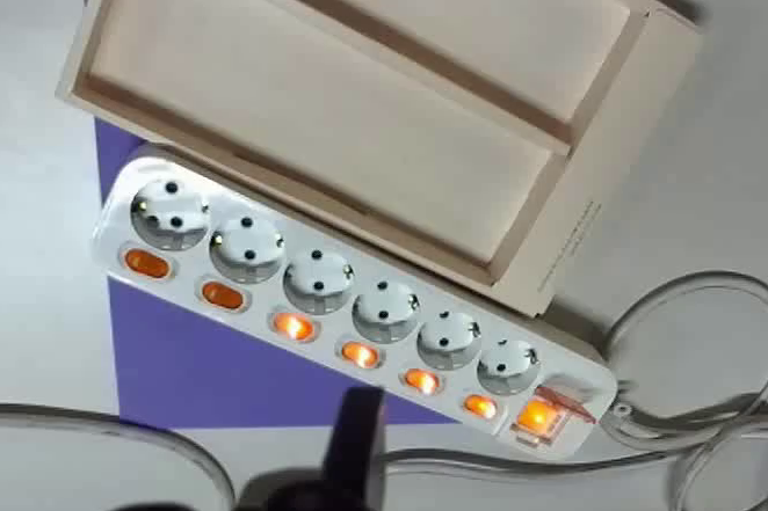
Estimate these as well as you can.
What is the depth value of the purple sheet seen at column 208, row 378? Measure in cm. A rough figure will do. 52 cm
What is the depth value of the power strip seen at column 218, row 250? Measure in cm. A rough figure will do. 46 cm
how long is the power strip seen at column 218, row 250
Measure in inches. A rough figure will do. 12 in
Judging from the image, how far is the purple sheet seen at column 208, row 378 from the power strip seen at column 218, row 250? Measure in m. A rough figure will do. 0.10 m
